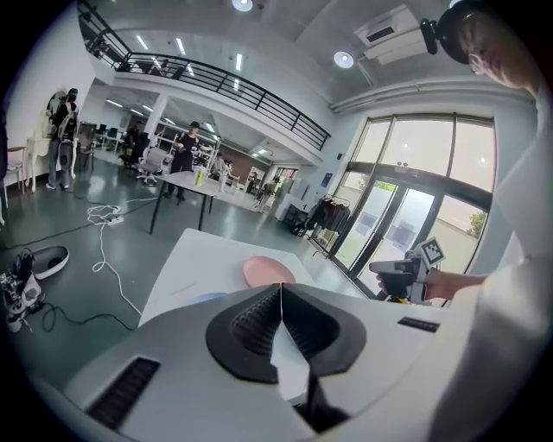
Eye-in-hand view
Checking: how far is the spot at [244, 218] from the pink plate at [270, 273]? It comes to 9.3 feet.
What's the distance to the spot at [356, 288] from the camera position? I'd say 7.6 feet.
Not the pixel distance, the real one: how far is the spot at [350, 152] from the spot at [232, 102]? It's about 11.8 feet.
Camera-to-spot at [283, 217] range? Roughly 15.0 feet from the viewpoint.
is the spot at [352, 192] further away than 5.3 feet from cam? Yes
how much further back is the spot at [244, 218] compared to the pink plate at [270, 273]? Estimated 8.9 feet.
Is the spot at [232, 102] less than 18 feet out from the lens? Yes
